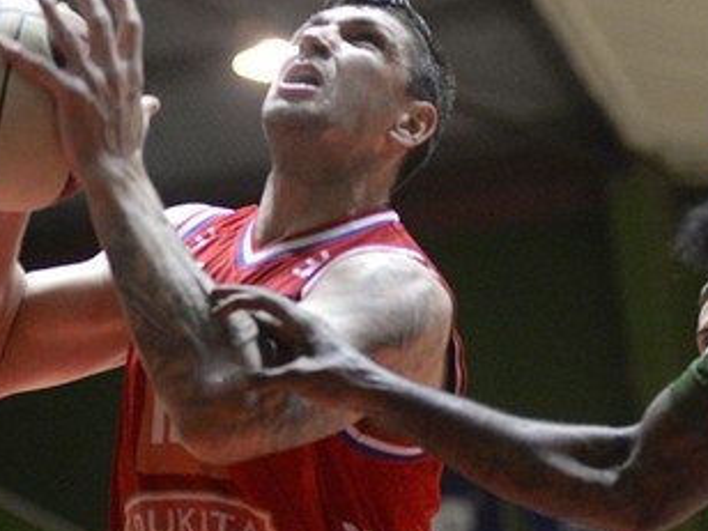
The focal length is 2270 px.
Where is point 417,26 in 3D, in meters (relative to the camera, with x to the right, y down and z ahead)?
(0.14, -0.55, 5.23)

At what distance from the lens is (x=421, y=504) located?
475 centimetres

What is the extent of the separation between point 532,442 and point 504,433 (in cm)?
5

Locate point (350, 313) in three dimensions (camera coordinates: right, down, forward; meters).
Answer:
(-0.01, 0.09, 4.34)

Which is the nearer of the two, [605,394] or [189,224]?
[189,224]

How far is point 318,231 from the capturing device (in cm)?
483

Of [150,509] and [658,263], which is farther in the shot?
[658,263]

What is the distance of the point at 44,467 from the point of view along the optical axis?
2302cm

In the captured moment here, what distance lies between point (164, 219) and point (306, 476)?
72cm

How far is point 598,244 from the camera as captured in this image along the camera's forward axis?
21296 millimetres

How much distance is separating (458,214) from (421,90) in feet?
55.0

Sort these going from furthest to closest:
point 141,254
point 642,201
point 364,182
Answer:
1. point 642,201
2. point 364,182
3. point 141,254

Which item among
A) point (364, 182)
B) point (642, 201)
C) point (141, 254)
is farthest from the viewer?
point (642, 201)

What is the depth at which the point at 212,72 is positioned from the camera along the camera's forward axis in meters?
20.4

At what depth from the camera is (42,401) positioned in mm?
23043

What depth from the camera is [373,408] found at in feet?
12.2

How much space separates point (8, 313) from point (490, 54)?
15264 millimetres

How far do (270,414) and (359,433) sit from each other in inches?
22.6

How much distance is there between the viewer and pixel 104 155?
161 inches

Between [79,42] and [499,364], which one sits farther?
[499,364]

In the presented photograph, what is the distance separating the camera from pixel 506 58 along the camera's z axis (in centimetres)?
2005

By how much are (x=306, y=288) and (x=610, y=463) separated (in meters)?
0.89

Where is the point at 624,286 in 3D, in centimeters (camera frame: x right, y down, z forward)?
(242, 19, 2056)
